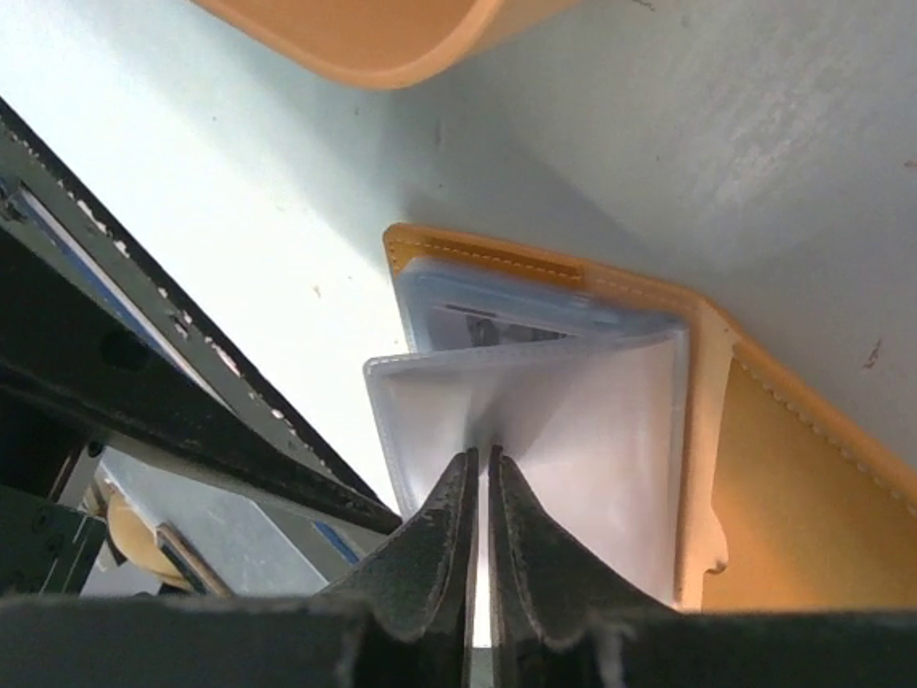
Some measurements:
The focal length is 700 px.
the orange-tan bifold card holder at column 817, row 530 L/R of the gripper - Right
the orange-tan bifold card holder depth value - 14.1cm
